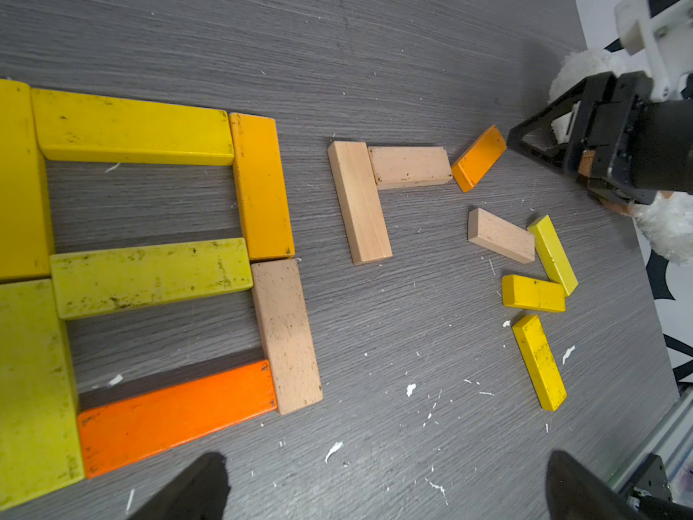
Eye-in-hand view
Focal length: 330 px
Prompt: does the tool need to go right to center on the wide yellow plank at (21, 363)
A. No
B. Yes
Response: A. No

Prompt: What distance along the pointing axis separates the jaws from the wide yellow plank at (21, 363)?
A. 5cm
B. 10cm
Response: A. 5cm

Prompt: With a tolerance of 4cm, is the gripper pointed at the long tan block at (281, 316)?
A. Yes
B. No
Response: B. No

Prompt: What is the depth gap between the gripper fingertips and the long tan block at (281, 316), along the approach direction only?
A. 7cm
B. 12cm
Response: B. 12cm

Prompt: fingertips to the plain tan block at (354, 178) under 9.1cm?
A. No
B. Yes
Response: A. No

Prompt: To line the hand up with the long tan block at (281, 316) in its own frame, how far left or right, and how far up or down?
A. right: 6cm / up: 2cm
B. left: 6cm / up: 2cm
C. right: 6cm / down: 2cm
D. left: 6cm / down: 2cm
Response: D. left: 6cm / down: 2cm

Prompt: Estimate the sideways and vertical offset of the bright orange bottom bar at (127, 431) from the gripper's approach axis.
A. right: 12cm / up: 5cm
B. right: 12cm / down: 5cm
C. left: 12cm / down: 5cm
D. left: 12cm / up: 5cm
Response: C. left: 12cm / down: 5cm

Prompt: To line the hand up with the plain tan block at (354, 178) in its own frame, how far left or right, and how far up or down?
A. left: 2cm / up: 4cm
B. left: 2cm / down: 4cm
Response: A. left: 2cm / up: 4cm

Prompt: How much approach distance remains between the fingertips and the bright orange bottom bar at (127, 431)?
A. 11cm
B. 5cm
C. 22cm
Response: B. 5cm

